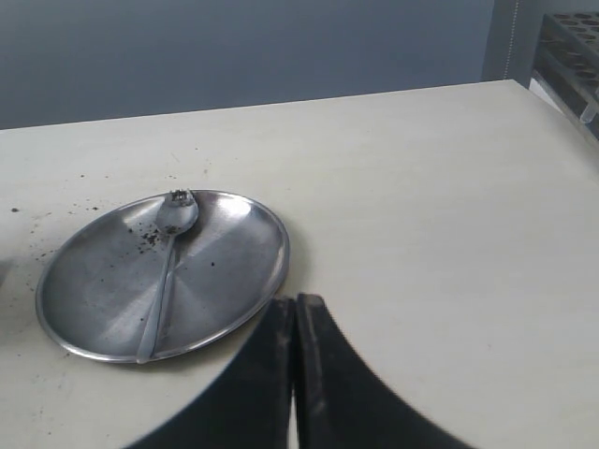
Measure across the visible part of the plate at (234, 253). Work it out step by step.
True size ≈ 20.2 cm
Opposite edges: (42, 324), (284, 227)
Size in pixels = √((284 − 42)² + (324 − 227)²) = 261 px
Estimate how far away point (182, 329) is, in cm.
34.6
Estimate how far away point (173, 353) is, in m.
0.317
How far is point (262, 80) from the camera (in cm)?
85.1
